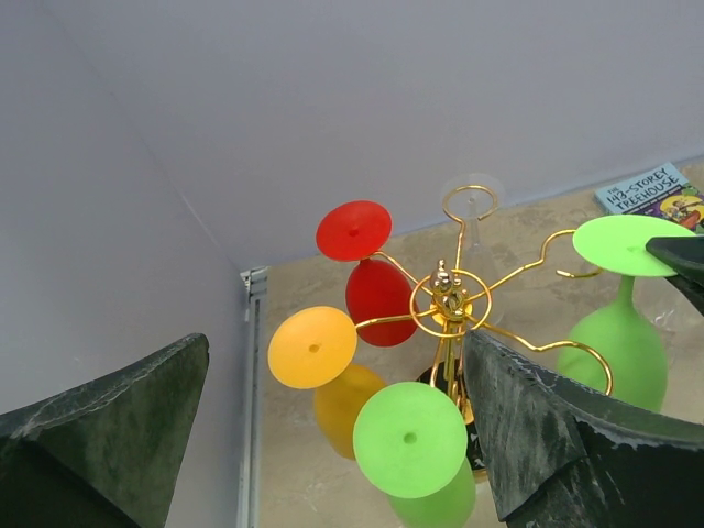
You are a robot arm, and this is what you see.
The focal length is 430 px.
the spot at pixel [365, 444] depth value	28 cm.
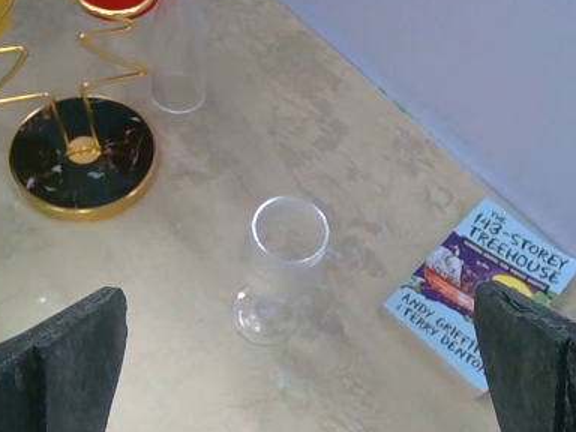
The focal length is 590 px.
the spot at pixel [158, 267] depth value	61 cm.
